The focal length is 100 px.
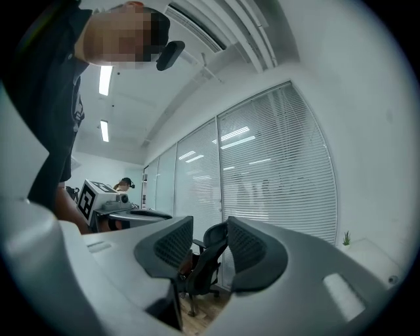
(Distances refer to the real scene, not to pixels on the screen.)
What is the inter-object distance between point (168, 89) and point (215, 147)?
185.9 centimetres

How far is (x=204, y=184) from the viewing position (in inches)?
52.33

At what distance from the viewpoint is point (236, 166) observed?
1078 mm

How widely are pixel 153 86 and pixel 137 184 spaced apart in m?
3.880

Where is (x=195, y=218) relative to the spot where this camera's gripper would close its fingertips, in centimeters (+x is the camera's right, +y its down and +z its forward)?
(-19.6, 70.4, 122.4)

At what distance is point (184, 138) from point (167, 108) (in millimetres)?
1320

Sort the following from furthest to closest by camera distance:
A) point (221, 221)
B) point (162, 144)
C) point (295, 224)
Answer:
point (162, 144) > point (221, 221) > point (295, 224)

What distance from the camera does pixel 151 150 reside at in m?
3.551

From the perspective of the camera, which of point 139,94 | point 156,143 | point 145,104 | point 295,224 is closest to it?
point 295,224

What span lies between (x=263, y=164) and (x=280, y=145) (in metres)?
0.248

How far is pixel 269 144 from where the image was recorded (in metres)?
0.872

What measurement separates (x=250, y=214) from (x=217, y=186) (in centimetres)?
48.4

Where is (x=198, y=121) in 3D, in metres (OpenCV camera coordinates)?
(-0.219, -0.816, 1.705)

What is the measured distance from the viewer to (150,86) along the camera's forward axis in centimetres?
165.4

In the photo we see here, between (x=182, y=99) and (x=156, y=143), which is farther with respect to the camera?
(x=156, y=143)

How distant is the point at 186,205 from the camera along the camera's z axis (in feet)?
5.039

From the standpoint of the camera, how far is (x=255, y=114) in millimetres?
1021

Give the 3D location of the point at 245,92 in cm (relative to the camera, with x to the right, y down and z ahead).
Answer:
(47.1, -98.9, 110.9)

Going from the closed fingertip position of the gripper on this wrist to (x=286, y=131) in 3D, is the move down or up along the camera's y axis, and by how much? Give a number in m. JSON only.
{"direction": "up", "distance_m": 0.386}

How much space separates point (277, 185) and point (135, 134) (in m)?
4.464

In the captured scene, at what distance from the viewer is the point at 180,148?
2.008 meters

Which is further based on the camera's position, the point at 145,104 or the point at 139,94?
the point at 145,104

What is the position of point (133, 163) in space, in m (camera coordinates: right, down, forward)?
(-3.447, -0.129, 3.793)

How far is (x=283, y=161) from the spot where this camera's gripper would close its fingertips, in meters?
0.947

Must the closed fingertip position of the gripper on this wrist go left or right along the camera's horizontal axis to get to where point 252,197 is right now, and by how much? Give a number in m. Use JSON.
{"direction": "right", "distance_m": 0.420}

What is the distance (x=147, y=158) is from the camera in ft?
12.560

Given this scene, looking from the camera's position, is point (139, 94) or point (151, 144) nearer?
point (139, 94)
